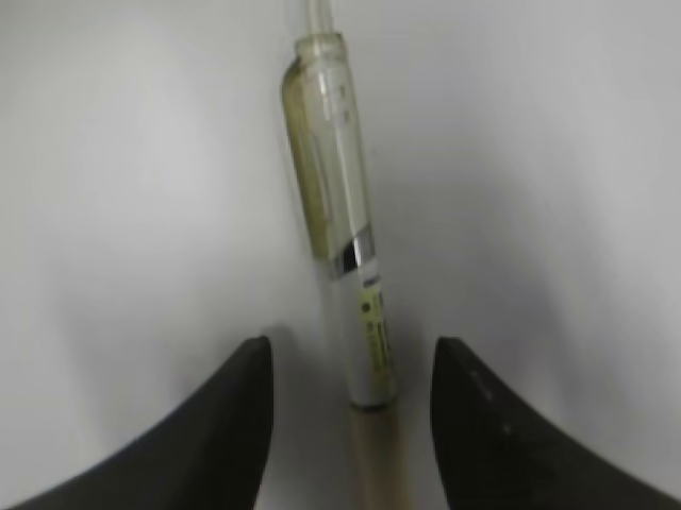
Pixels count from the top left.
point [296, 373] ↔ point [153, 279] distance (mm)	42
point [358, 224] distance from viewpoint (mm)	117
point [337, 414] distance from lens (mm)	134
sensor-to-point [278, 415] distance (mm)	133
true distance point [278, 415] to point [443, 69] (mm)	93
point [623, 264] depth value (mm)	129
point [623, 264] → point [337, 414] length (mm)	80
